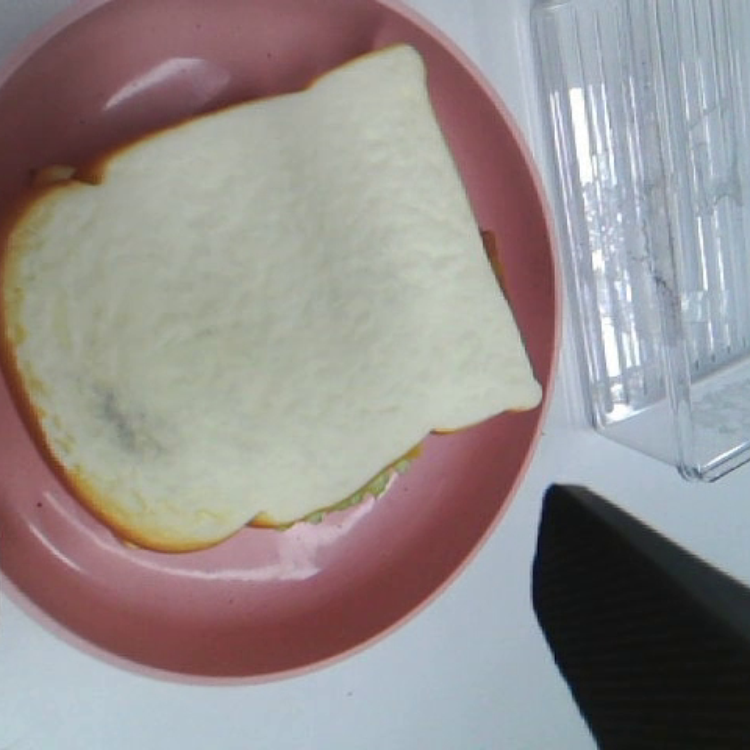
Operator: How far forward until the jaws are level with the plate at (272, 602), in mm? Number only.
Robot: 105
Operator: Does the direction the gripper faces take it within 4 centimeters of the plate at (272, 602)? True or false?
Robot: false
